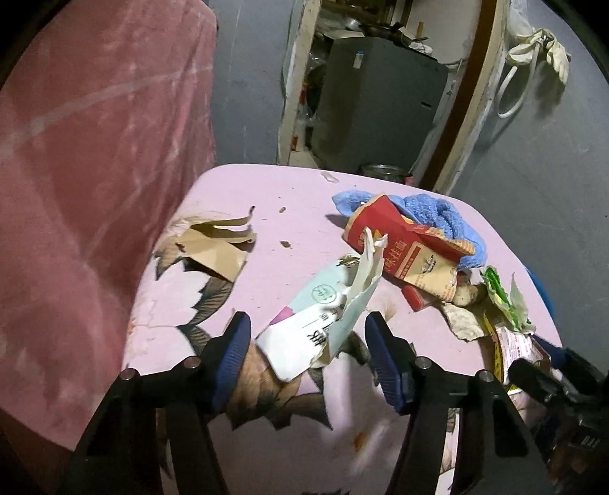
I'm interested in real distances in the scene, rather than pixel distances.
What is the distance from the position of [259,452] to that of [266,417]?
0.064ft

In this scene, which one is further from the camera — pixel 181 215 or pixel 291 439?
pixel 181 215

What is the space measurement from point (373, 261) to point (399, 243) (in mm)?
52

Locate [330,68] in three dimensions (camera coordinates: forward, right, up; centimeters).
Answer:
(103.2, 14.1, 110.0)

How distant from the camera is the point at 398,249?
16.6 centimetres

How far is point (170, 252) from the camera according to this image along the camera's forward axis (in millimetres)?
149

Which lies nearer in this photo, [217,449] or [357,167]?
[217,449]

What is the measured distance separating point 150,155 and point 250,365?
22.2 cm

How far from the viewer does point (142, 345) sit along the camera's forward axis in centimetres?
10.1

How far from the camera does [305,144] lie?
1.494 metres

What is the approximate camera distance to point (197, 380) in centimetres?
6.6

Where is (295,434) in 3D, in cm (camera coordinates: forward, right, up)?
(8.9, -0.5, -8.5)

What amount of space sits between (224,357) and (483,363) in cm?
18.0

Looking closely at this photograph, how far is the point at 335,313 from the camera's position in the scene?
0.409ft

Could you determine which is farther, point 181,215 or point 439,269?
point 181,215

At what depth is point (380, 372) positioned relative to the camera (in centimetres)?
8.3

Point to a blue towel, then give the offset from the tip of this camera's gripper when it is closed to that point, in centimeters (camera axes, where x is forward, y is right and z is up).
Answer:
(438, 213), offset (4.6, 11.5, 7.2)

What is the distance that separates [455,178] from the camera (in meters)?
0.821
